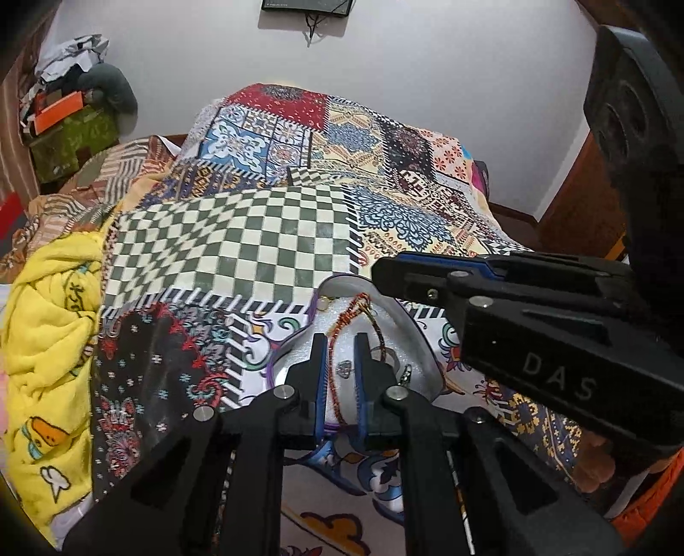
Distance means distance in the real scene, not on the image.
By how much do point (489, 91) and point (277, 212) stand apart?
1.607m

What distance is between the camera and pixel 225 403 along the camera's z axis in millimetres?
128

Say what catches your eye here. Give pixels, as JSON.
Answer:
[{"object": "red beaded bracelet", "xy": [349, 312]}, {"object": "clear purple-rimmed tray", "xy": [405, 319]}]

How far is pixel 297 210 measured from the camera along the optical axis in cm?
22.1

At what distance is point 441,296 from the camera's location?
0.090 metres

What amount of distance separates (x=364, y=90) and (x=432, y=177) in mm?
887

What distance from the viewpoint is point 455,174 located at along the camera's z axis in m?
0.630

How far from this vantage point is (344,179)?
13.80 inches

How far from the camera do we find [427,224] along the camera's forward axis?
25.9cm

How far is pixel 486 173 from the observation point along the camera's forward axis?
4.454ft

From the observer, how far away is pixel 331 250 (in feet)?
0.702

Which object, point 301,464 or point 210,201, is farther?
point 210,201

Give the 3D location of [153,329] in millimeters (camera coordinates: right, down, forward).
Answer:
(-129, 37, 143)

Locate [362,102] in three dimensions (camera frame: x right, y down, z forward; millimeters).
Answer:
(100, -909, 1156)

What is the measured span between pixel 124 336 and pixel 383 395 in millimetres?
195

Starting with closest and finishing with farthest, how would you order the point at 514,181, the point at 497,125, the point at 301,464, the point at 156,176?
the point at 301,464 → the point at 156,176 → the point at 497,125 → the point at 514,181

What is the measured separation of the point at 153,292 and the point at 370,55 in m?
1.379

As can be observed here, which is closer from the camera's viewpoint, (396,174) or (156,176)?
(156,176)
